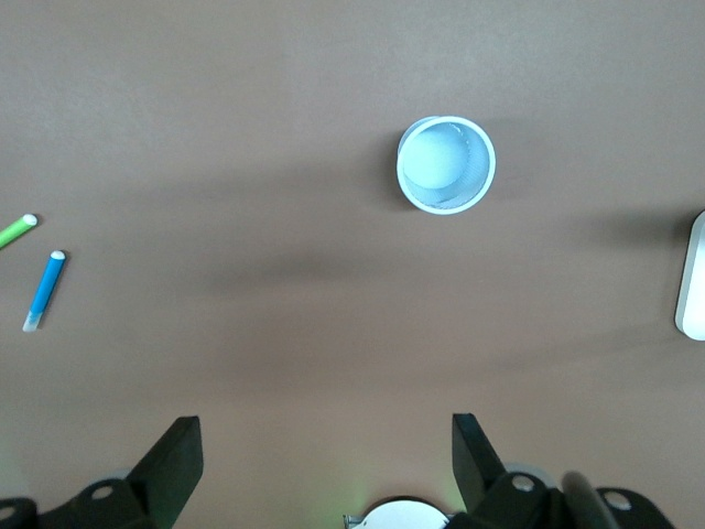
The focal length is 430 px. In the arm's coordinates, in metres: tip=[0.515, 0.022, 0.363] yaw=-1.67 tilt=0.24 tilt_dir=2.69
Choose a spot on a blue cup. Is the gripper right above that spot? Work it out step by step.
Blue cup: at (446, 162)
Spot straight below the gripper: (367, 214)
Offset right in the image ~ 0.088 m
Offset up in the image ~ 0.062 m
Image right, in the arm's axes = (cos(yaw), sin(yaw)) = (cos(-1.67), sin(-1.67)) = (-0.099, -0.995)
Image up, in the arm's axes = (-sin(yaw), cos(yaw)) = (0.995, -0.099)
Move = offset right * image right + offset up * image up = 0.088 * (-0.099, -0.995) + 0.062 * (0.995, -0.099) = (0.053, -0.094) m
Goal = tip + move = (0.515, 0.022) + (0.053, -0.094) = (0.568, -0.072) m
Distance to move = sqrt(0.053**2 + (-0.094)**2) = 0.108 m
Lined up (within 0.02 m)? 0.108 >= 0.02, so no
